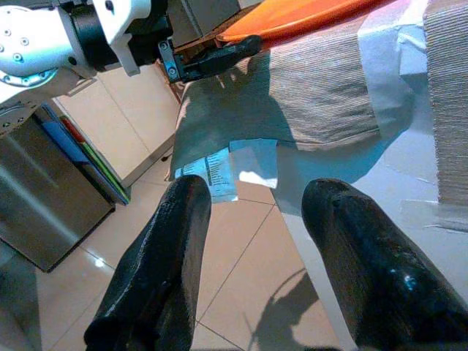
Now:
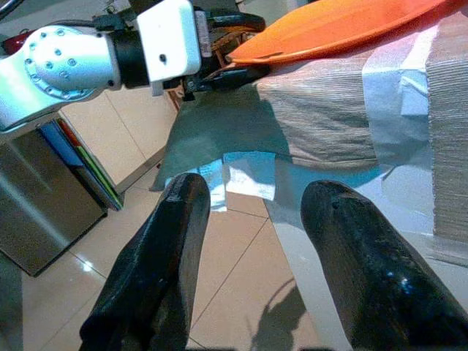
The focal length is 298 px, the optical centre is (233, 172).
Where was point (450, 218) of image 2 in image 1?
[455, 182]
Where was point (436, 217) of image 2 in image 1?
[440, 183]
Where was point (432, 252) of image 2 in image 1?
[438, 220]
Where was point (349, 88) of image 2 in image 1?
[345, 53]
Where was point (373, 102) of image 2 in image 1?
[371, 64]
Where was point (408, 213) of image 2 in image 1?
[412, 181]
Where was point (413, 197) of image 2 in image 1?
[416, 164]
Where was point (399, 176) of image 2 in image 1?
[401, 143]
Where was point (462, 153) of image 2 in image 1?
[464, 111]
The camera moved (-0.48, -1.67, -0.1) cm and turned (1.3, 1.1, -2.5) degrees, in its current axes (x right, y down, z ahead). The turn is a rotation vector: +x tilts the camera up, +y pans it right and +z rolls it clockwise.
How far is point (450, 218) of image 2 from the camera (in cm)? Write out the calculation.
Match in image 1: (455, 182)
Lens distortion: small
Corrected for the turn = (455, 182) rotated by (-1.3, -1.1, 2.5) degrees = (446, 198)
Shift in y = 198 - 218 = -20 px
Pixels from centre = 198 - 172 = 26 px
Depth = (focal length * move down - pixels from centre * move ahead) / shift = (298 * (-1.67) - 26 * (-0.1)) / (-20) = (-497.66 - (-2.6)) / (-20) = -495.06 / (-20) = 24.8 cm
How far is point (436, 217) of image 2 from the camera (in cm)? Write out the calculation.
Match in image 1: (440, 183)
Lens distortion: small
Corrected for the turn = (440, 183) rotated by (-1.3, -1.1, 2.5) degrees = (431, 198)
Shift in y = 198 - 217 = -19 px
Pixels from centre = 198 - 172 = 26 px
Depth = (focal length * move down - pixels from centre * move ahead) / shift = (298 * (-1.67) - 26 * (-0.1)) / (-19) = (-497.66 - (-2.6)) / (-19) = -495.06 / (-19) = 26.1 cm
